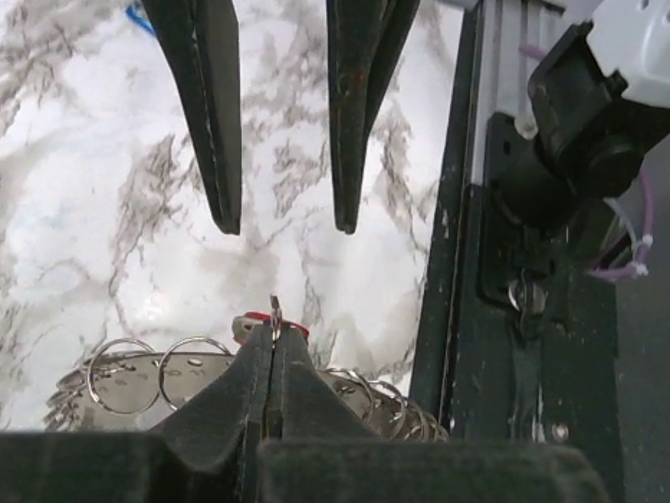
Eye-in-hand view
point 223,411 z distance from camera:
8.8 cm
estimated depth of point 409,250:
41.9 cm
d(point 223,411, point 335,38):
8.3 cm
